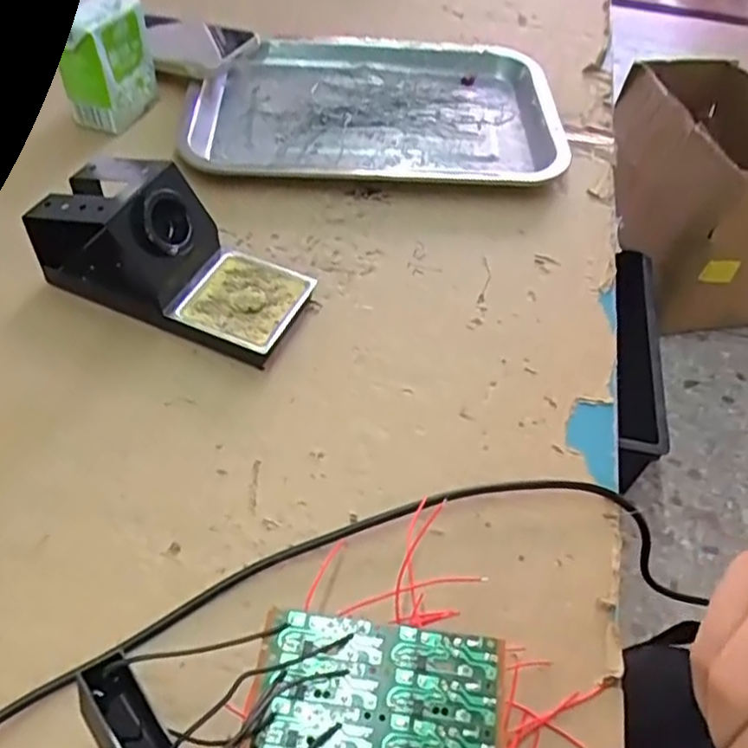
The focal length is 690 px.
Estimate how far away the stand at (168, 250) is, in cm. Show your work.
Endpoints: (45, 196), (306, 303)
True size ≈ 17.5 cm
Apparent size = √((306 − 45)² + (303 − 196)²) = 282 px
Distance from the camera = focal length × true size / apparent size = 690 × 17.5 / 282 = 42.8 cm
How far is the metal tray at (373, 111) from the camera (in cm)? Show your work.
Endpoints: (185, 104), (560, 119)
True size ≈ 32.3 cm
Apparent size = √((560 − 185)² + (119 − 104)²) = 375 px
Distance from the camera = focal length × true size / apparent size = 690 × 32.3 / 375 = 59.4 cm
